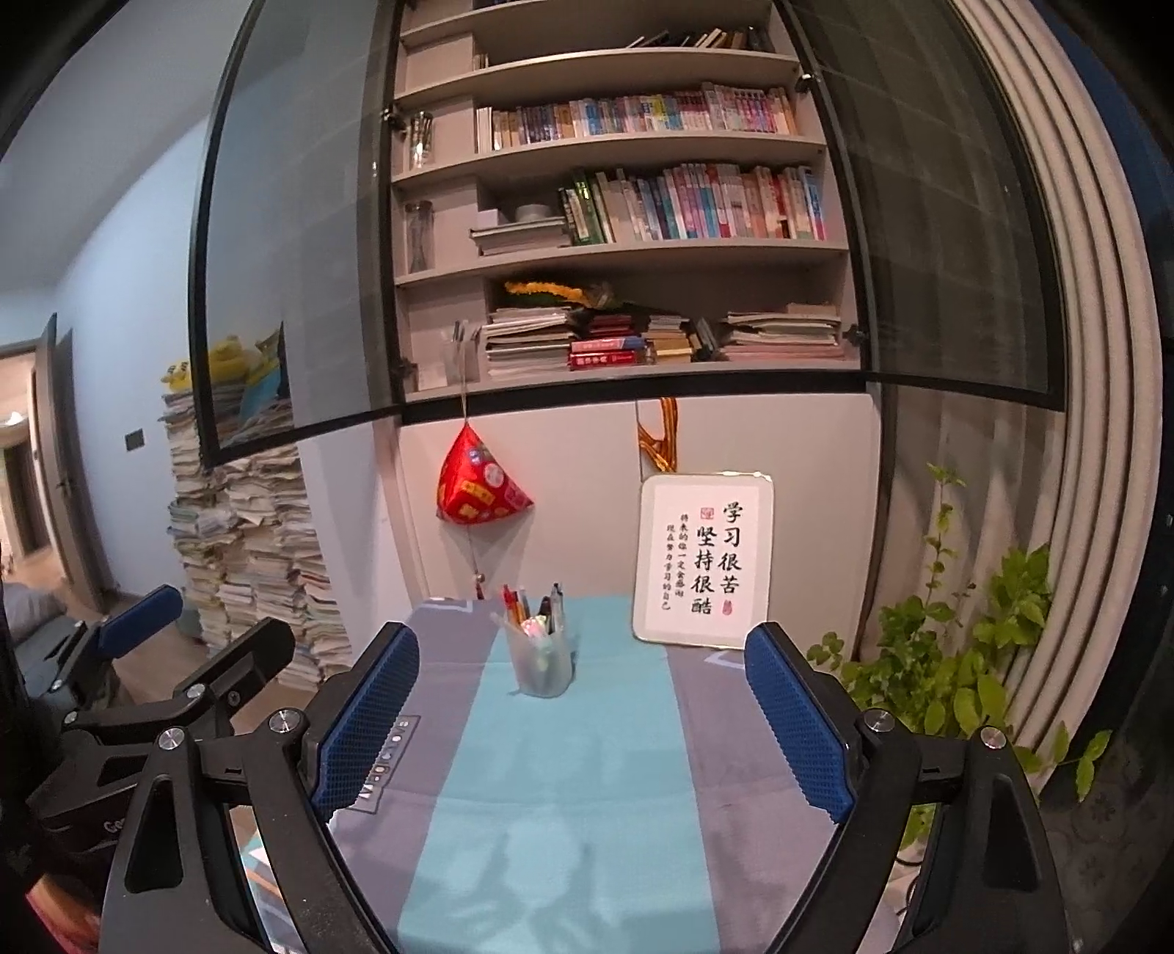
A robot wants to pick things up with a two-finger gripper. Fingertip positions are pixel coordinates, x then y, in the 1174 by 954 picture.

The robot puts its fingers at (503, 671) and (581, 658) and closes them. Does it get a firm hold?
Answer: No

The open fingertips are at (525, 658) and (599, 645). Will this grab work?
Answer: No

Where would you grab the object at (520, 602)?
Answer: [[499, 640], [572, 629]]

